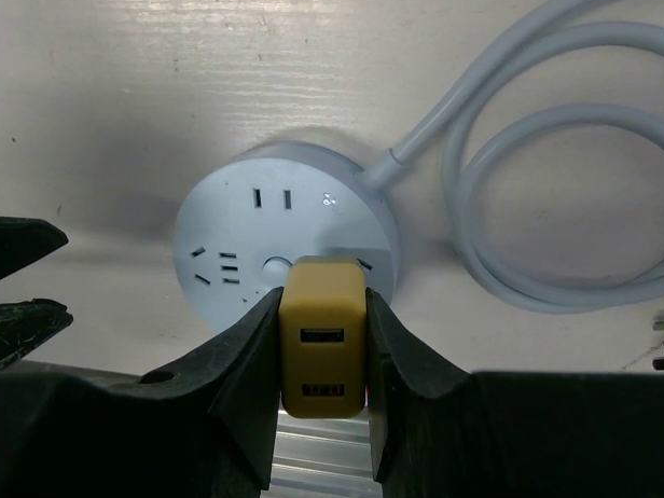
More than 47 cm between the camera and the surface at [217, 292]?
No
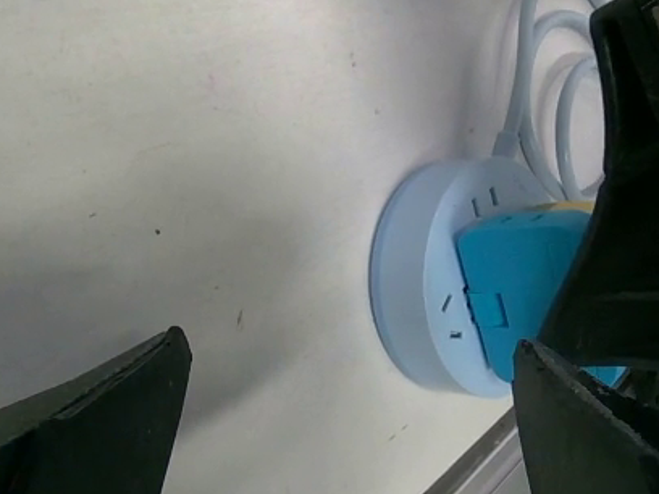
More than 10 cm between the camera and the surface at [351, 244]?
Yes
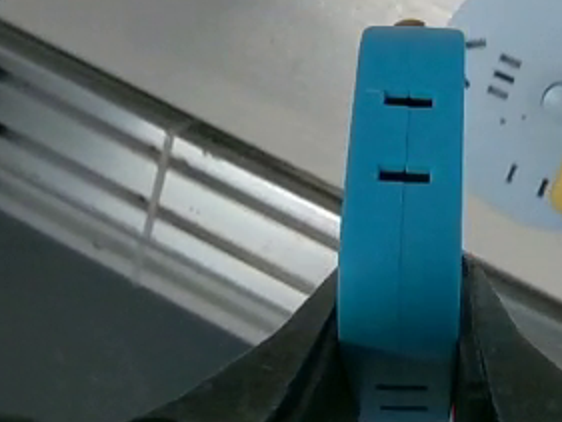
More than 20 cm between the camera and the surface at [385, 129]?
No
